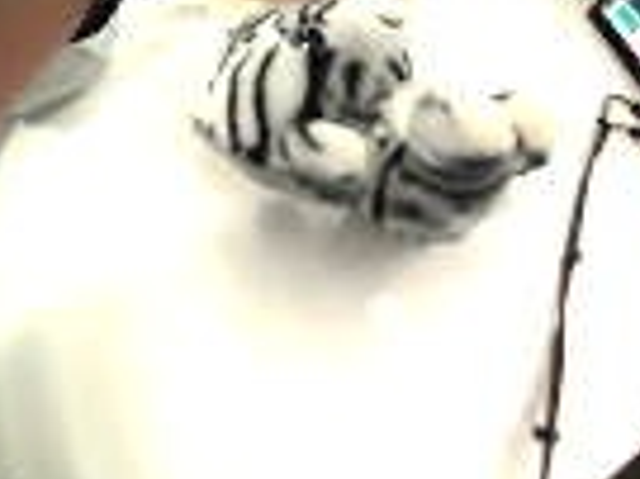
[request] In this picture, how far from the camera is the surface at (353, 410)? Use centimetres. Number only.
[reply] 16.8
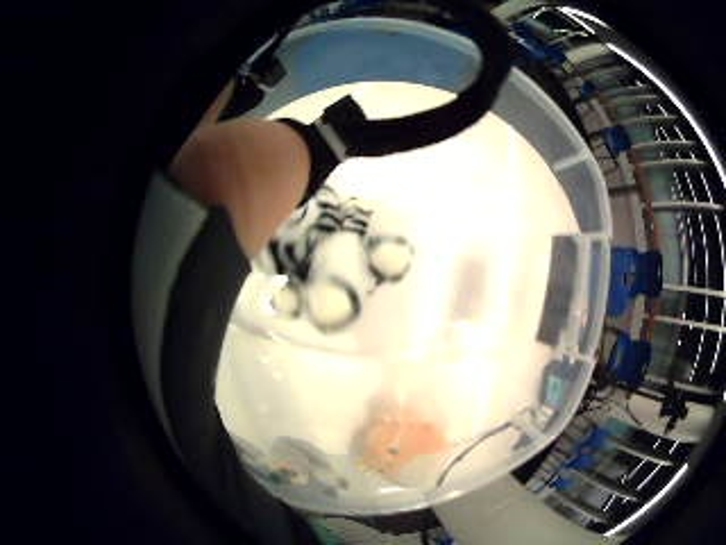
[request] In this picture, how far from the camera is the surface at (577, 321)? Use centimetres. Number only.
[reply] 14.0
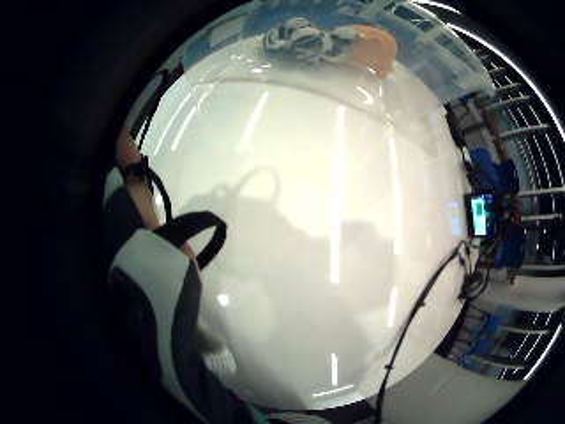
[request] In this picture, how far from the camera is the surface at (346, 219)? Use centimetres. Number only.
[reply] 15.9
